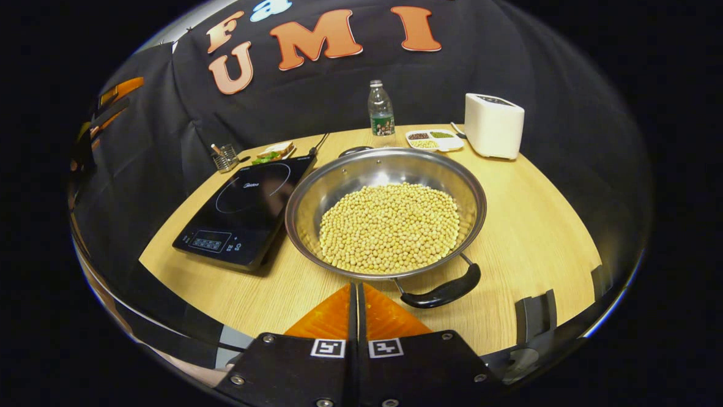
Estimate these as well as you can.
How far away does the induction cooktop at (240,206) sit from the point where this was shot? 0.315 metres.
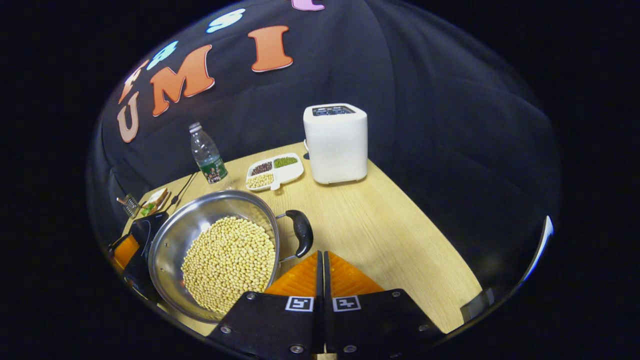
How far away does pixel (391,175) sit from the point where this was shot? 0.834 metres.
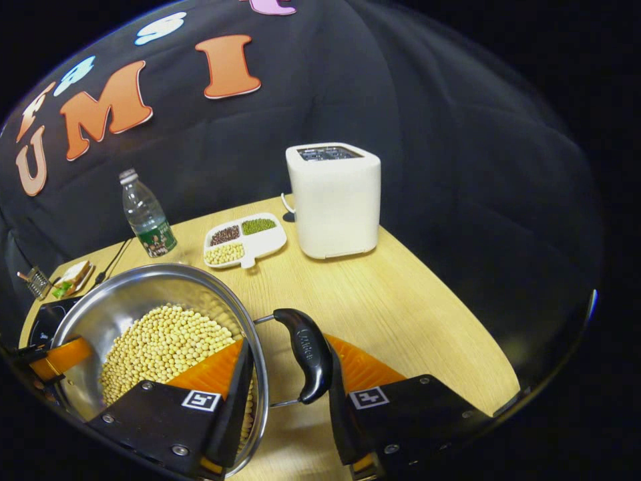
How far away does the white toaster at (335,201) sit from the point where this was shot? 0.266 metres.
